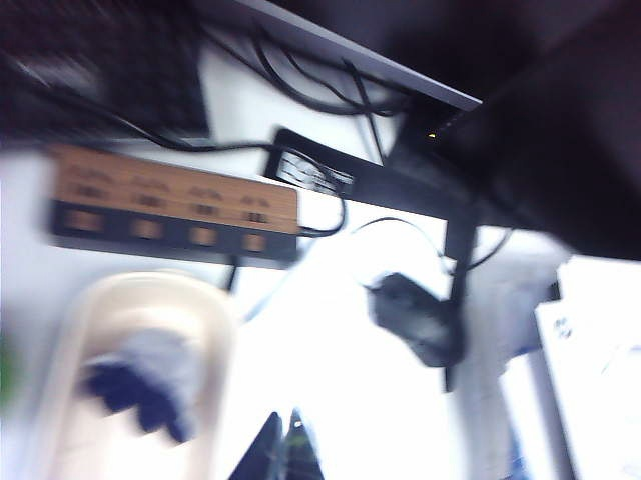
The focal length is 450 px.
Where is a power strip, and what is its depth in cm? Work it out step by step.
Pixel: (121, 204)
Endpoints: (54, 194), (296, 223)
Size in pixels = sqrt((296 - 54)^2 + (223 - 194)^2) = 244 px
True size: about 18.8 cm
Distance = focal length * true size / size in pixels = 450 * 18.8 / 244 = 34.7 cm
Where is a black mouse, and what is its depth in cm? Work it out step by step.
Pixel: (406, 309)
Endpoints: (379, 283), (462, 354)
Size in pixels = sqrt((462 - 379)^2 + (354 - 283)^2) = 109 px
True size: about 11.3 cm
Distance = focal length * true size / size in pixels = 450 * 11.3 / 109 = 46.7 cm
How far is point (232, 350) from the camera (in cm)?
34.7
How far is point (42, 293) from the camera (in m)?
0.341
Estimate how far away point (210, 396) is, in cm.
35.6
